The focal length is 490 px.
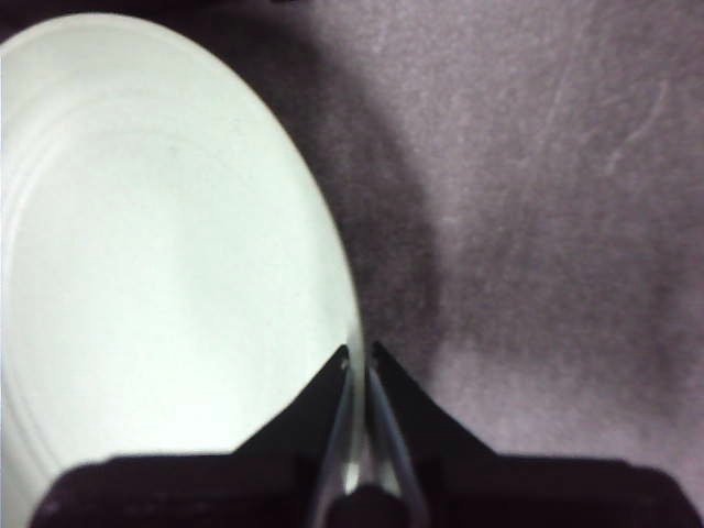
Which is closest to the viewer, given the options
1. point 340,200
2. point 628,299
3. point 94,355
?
point 628,299

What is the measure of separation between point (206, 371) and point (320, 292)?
51 mm

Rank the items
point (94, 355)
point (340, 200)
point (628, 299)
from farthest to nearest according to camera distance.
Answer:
1. point (94, 355)
2. point (340, 200)
3. point (628, 299)

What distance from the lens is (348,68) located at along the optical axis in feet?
0.500

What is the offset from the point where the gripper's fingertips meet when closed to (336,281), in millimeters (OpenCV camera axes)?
(-7, -21, 9)

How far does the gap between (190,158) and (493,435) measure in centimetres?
12.3

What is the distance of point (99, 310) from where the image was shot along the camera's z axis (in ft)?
0.578

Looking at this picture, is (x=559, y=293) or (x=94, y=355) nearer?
(x=559, y=293)

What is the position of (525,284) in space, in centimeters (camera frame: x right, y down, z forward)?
(4.5, 0.6, 13.7)

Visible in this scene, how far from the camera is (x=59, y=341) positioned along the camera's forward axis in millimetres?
183

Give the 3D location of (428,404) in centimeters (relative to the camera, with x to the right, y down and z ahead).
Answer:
(1.3, 2.8, 9.7)

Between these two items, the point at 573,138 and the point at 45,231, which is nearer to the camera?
the point at 573,138

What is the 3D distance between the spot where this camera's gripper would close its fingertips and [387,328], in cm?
2.1

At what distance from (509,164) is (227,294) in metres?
0.094

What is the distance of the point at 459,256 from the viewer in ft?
0.469

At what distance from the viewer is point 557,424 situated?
136mm

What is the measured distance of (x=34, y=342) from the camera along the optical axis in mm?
186

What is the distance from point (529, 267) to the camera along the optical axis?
0.136 metres

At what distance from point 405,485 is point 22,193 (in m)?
0.176

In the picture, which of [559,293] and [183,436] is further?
[183,436]

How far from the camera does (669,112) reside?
0.397 ft

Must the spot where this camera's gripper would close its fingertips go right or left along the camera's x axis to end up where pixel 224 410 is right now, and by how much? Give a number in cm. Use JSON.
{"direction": "left", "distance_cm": 4.4}

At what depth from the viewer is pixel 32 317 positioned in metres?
0.186

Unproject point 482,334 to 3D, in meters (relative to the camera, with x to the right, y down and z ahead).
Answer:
(0.035, 0.021, 0.142)

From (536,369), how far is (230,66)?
0.447 feet

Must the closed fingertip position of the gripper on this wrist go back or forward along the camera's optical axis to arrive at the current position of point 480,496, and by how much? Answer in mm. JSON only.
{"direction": "back", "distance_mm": 80}

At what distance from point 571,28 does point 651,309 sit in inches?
2.94
